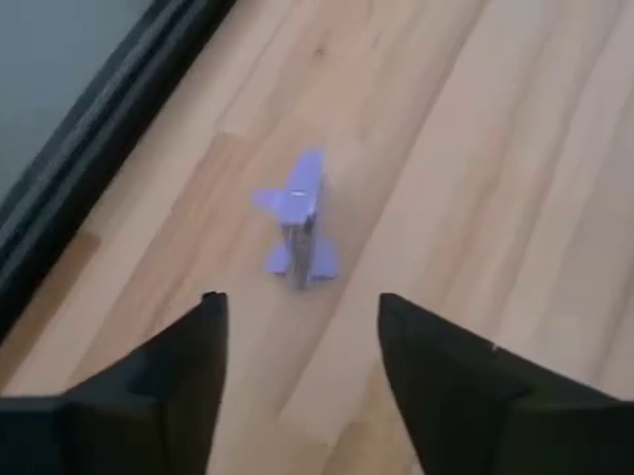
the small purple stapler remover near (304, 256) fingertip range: 7 centimeters
